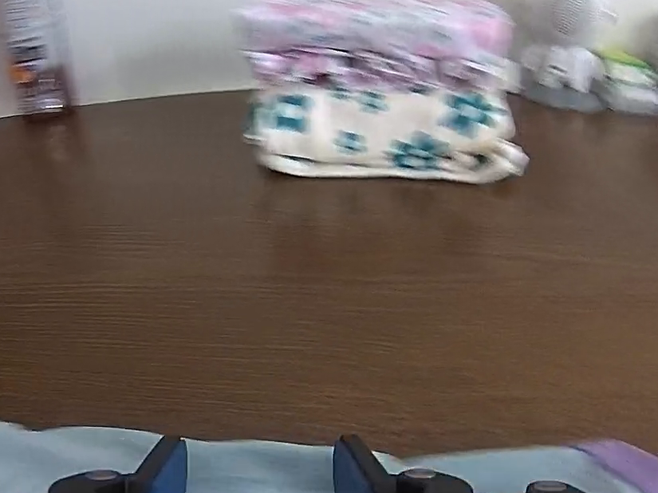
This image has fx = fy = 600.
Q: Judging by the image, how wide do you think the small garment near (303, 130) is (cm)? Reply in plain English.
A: Approximately 5.4 cm.
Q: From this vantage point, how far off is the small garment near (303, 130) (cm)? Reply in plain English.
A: I'd estimate 36.5 cm.
